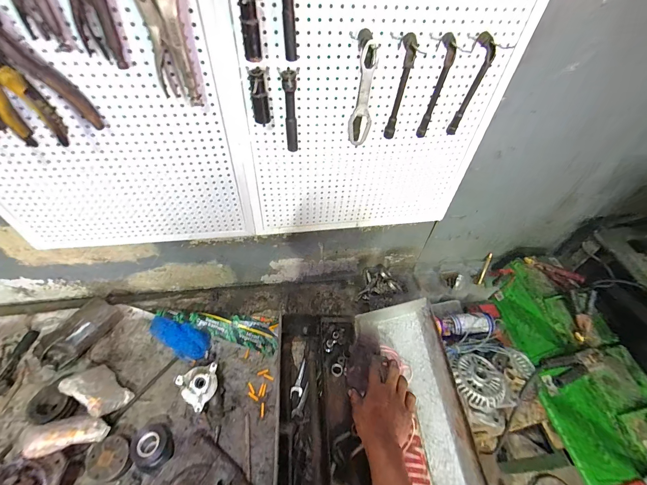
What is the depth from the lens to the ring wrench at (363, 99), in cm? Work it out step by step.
Edge pixels: (368, 41), (357, 146)
Real size parallel to the image plane ≈ 16.6 cm
Apparent size = √((368 - 357)² + (146 - 41)²) = 106 px
Focal length ≈ 300 px
Distance = focal length · real size / apparent size = 300 · 16.6 / 106 = 47.0 cm
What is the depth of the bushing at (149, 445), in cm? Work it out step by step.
Edge pixels: (149, 424), (149, 472)
Real size parallel to the image plane ≈ 10.7 cm
Apparent size = 472 - 424 = 48 px
Distance = focal length · real size / apparent size = 300 · 10.7 / 48 = 66.9 cm
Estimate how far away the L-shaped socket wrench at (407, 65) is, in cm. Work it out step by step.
Edge pixels: (411, 32), (392, 137)
Real size parallel to the image plane ≈ 17.6 cm
Apparent size = √((411 - 392)² + (137 - 32)²) = 107 px
Distance = focal length · real size / apparent size = 300 · 17.6 / 107 = 49.3 cm
